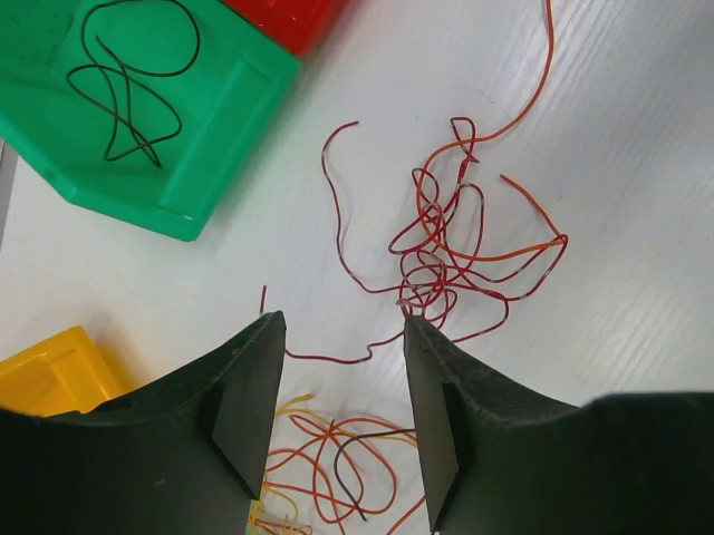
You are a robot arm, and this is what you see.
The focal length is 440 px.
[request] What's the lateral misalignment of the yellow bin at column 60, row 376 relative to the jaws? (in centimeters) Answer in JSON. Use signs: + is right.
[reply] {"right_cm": -19}
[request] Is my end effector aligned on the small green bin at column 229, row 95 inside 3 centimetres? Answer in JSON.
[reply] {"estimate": false}
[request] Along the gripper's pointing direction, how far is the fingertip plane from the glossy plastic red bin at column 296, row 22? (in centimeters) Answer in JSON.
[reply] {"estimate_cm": 14}
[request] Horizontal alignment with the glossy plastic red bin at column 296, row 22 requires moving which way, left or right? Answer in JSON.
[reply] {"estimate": "left"}
